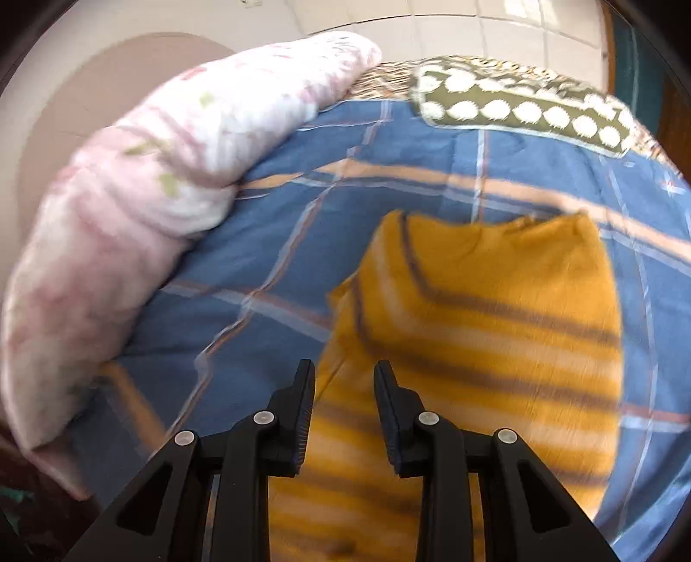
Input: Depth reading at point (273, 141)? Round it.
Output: 41 centimetres
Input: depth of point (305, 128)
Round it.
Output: 46 centimetres
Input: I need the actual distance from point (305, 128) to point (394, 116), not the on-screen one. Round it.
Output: 18 centimetres
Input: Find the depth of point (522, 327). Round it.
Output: 12 centimetres
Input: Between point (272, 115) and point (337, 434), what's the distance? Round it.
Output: 47 centimetres
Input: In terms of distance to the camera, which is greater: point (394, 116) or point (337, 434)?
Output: point (394, 116)
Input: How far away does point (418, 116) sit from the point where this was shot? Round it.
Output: 36 centimetres
